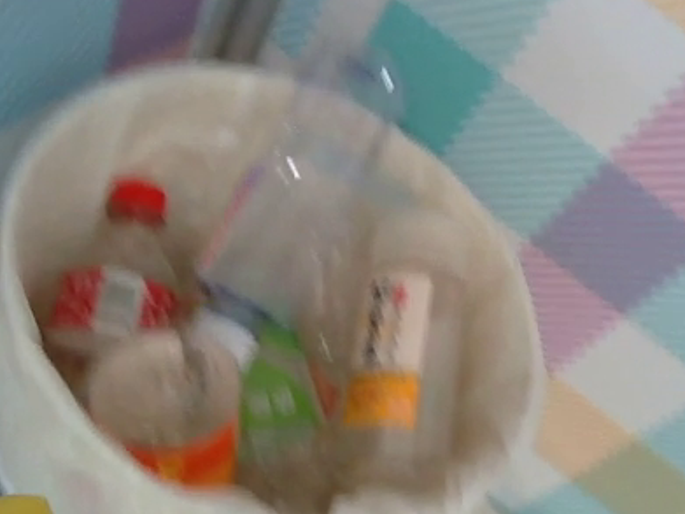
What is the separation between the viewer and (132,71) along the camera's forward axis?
0.443 metres

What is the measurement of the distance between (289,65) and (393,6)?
0.320 ft

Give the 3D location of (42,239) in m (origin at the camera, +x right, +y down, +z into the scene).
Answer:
(-0.145, -0.008, 0.346)

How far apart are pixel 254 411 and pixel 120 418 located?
3.34 inches

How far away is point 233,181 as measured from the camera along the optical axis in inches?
17.68

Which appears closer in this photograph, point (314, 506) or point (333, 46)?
point (314, 506)

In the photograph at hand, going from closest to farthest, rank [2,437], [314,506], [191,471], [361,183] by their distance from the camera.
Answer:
[191,471] → [2,437] → [314,506] → [361,183]

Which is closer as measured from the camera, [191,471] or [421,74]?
[191,471]

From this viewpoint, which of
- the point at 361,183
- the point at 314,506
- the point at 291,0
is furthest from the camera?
the point at 291,0

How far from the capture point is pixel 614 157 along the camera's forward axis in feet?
1.391

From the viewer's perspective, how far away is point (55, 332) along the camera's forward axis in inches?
14.00

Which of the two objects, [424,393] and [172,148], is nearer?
[424,393]

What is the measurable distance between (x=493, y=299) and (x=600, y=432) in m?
0.236

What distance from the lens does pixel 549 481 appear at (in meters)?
0.612

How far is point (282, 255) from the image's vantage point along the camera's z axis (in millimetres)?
461

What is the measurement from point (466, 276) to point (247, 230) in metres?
0.144

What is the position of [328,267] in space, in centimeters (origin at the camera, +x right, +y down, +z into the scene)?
(-0.9, 0.7, 47.9)

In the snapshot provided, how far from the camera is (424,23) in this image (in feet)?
1.441

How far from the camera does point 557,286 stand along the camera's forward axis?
1.630 ft

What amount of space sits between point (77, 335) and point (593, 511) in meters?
0.481

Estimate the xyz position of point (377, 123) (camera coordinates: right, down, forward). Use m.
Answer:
(0.022, -0.080, 0.416)

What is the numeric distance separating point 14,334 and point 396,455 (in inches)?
6.77

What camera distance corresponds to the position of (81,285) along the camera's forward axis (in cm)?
35.7
